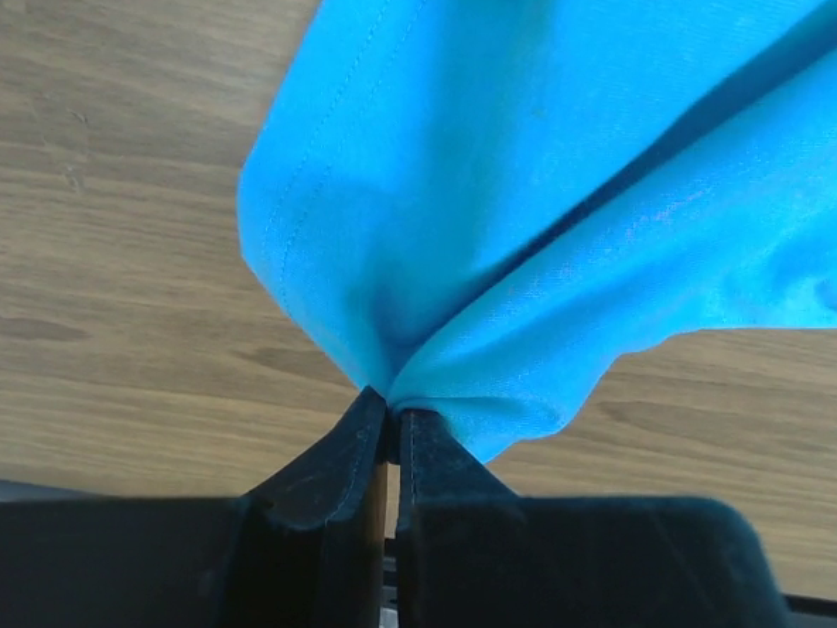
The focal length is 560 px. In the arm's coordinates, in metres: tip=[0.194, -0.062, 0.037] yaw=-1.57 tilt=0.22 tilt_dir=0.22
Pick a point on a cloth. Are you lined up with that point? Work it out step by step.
Cloth: at (505, 188)
Going straight down, the gripper lands at: (404, 335)
Offset right in the picture ≈ 0.025 m
Offset up in the picture ≈ 0.054 m
Picture right, in the arm's axes = (cos(yaw), sin(yaw)) = (cos(-1.57), sin(-1.57)) = (0.001, -1.000)
Picture up, in the arm's axes = (-sin(yaw), cos(yaw)) = (1.000, 0.001)
Move = offset right × picture right + offset up × picture up = 0.025 × (0.001, -1.000) + 0.054 × (1.000, 0.001) = (0.054, -0.025) m
Target = tip + move = (0.194, -0.062) + (0.054, -0.025) = (0.248, -0.087) m
Length of the move = √(0.054² + (-0.025)²) = 0.060 m
Lined up (within 0.02 m)? 0.060 ≥ 0.02, so no
